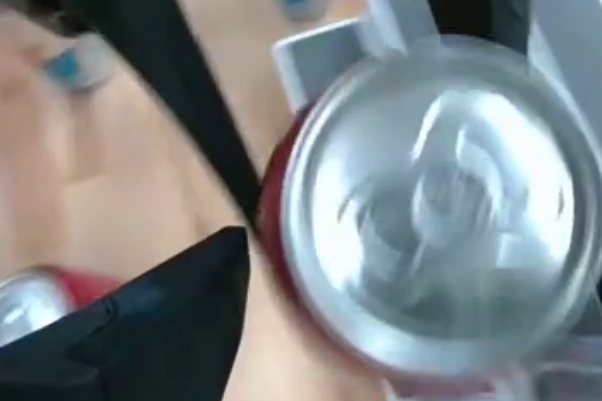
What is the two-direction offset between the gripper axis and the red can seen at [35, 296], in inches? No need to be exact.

Left 8 inches, then down 5 inches

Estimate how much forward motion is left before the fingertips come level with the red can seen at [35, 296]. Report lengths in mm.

173 millimetres

